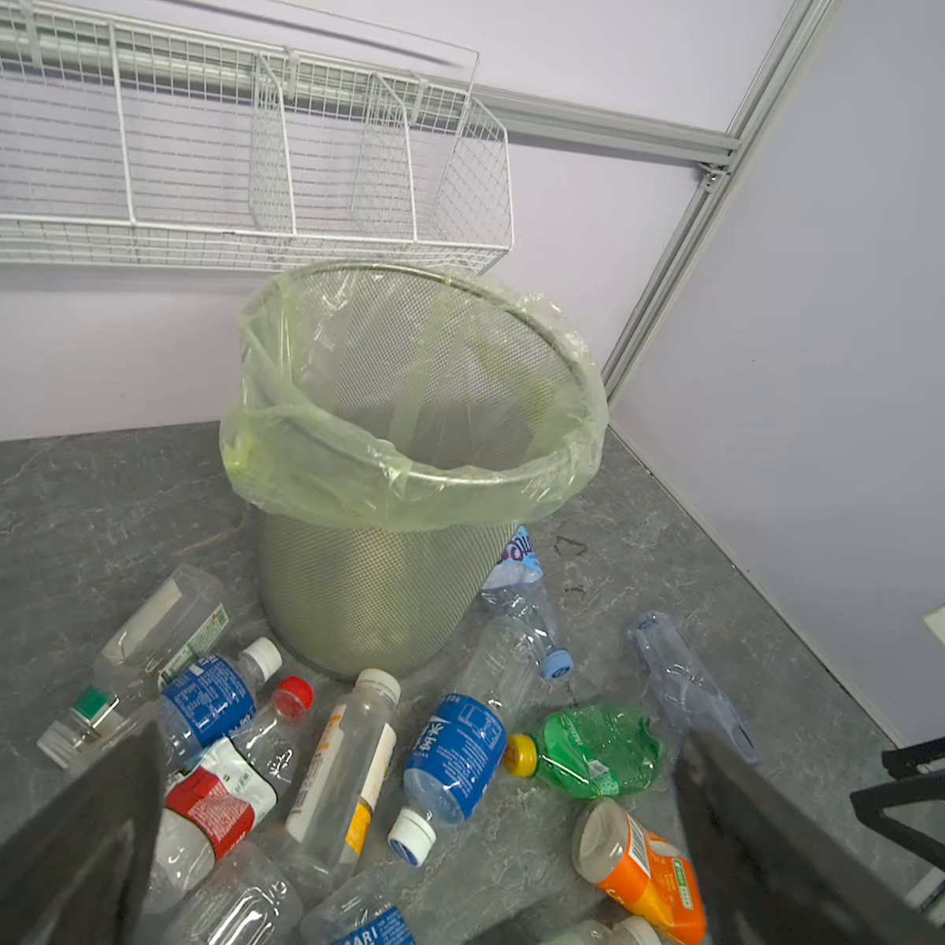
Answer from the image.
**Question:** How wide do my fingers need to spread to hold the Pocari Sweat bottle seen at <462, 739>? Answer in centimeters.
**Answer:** Maybe 6.4 cm.

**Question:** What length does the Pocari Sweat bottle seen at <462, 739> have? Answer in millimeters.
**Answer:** That's around 209 mm.

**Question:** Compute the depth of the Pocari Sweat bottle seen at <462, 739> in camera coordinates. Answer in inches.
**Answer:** I'd say 16.7 in.

